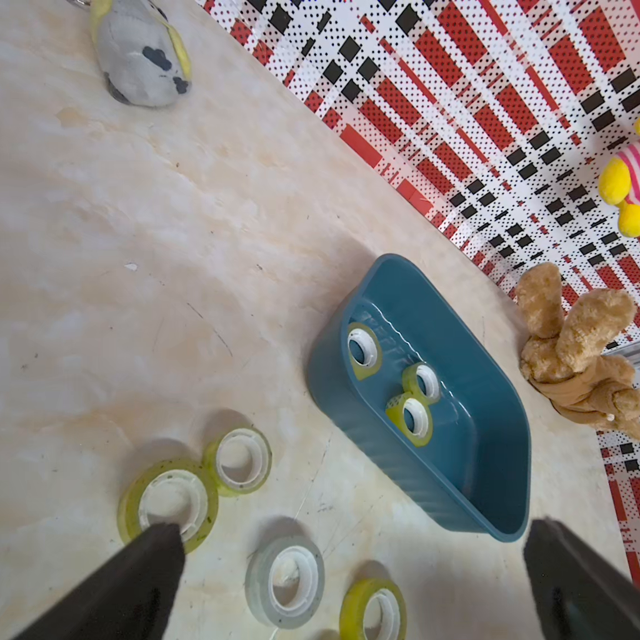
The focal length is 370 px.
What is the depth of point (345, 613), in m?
0.258
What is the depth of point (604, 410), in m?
0.559
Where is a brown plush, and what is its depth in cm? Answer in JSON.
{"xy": [586, 380], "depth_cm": 55.2}
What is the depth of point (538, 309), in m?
0.568
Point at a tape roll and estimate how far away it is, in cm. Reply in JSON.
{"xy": [171, 494], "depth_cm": 21.9}
